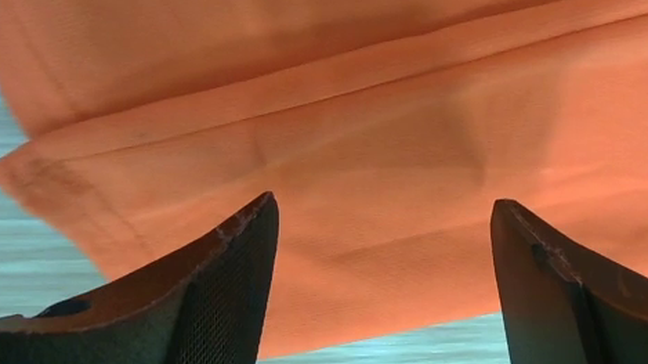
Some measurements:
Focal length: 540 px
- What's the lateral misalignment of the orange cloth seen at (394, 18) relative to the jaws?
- 0.2 centimetres right
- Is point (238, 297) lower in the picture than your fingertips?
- yes
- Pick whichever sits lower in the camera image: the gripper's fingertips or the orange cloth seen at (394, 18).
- the gripper's fingertips
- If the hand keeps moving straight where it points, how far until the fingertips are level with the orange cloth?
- 2.7 centimetres
